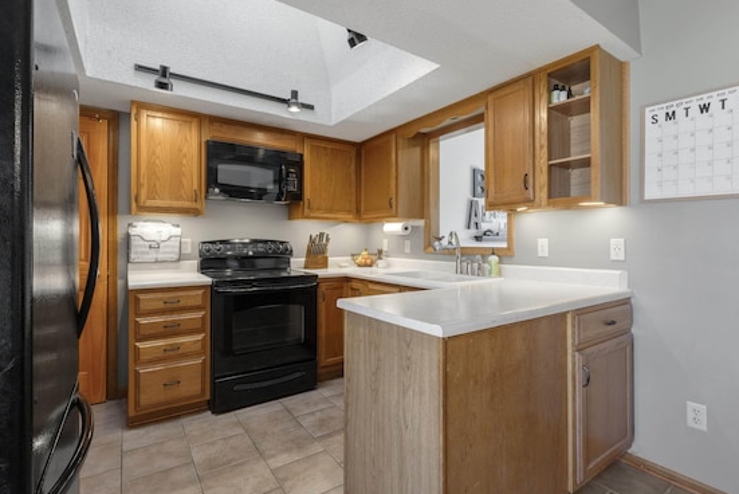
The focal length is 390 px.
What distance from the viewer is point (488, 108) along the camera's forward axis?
247 centimetres

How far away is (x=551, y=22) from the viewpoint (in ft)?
5.59

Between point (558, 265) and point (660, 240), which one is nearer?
point (660, 240)

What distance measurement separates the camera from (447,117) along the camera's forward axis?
2.84 m

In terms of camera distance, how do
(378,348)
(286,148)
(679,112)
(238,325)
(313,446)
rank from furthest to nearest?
(286,148) > (238,325) > (313,446) > (679,112) > (378,348)

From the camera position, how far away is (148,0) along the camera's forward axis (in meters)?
2.43

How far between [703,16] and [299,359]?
3.17 meters

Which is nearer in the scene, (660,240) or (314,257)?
(660,240)

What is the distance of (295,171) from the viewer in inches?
133

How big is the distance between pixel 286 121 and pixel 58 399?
106 inches

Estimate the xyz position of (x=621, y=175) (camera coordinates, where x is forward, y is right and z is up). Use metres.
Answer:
(2.02, 1.37, 0.39)

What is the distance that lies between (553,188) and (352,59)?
5.75ft

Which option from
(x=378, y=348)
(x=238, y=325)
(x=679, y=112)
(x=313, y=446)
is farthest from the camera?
(x=238, y=325)

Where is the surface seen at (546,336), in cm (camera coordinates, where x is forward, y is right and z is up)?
(154, 72, -36)

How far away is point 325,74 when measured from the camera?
317 centimetres

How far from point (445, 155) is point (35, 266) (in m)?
3.15

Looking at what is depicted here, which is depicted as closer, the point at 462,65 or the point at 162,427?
the point at 462,65

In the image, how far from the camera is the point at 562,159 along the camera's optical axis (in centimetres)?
211

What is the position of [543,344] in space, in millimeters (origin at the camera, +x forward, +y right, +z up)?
(1532, 703, -390)

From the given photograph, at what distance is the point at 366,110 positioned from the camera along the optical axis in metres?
2.87

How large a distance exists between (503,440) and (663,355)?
1147mm

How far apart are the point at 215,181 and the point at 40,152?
2.49m

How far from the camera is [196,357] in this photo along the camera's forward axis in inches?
107
